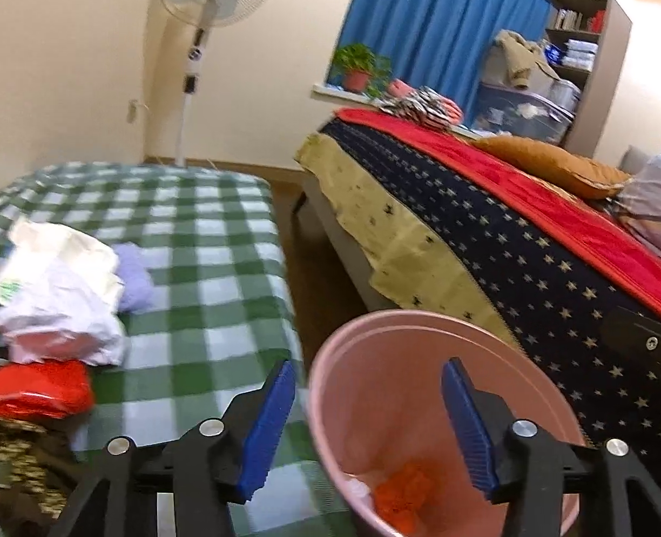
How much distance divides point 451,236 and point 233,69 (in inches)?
50.69

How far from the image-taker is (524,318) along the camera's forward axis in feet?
1.005

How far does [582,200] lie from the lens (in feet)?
2.342

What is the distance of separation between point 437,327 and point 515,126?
7.132 ft

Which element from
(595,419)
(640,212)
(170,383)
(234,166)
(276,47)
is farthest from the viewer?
(234,166)

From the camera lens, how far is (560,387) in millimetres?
255

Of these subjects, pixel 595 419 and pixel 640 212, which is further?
pixel 640 212

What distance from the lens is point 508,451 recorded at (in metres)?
0.062

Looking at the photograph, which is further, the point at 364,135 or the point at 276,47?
the point at 276,47

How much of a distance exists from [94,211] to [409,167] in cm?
49.1

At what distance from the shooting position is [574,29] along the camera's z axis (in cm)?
164.5

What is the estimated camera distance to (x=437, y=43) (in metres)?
1.883

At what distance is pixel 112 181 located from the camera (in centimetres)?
40.8

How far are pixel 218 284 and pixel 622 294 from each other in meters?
0.356

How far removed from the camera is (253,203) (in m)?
0.425

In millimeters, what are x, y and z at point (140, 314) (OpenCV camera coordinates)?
(-146, 33, 222)

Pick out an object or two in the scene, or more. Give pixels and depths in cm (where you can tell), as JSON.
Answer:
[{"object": "pink bin", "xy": [521, 360], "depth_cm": 29.4}, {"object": "green checked table", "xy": [197, 229], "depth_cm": 34.0}, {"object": "lilac cloth", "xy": [134, 279], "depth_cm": 23.7}, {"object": "red wrapper", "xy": [32, 391]}]

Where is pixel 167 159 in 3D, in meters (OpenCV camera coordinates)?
(-0.757, -0.496, 1.339)
